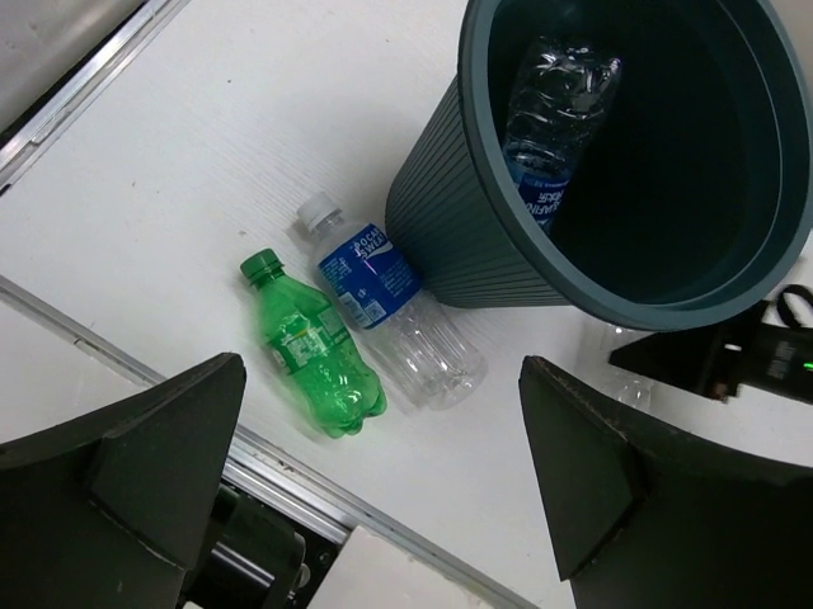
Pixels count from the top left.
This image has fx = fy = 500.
Could you estimate how far the green bottle at (302, 329) is from the camera?
[A] 61.2 centimetres [B] 38.1 centimetres [C] 98.3 centimetres
=> [B]
Is the green bottle at (302, 329) sitting left or right of the fingertips?
[A] right [B] left
=> [B]
